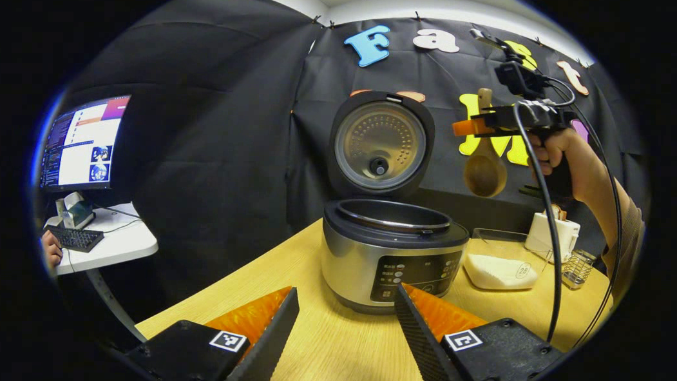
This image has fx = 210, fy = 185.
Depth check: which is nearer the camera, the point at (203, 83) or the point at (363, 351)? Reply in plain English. Depth-wise, of the point at (203, 83) and the point at (363, 351), the nearer is the point at (363, 351).
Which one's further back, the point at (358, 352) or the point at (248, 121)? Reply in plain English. For the point at (358, 352) versus the point at (248, 121), the deeper object is the point at (248, 121).
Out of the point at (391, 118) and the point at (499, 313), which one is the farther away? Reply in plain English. Of the point at (391, 118) and the point at (499, 313), the one sitting further away is the point at (391, 118).
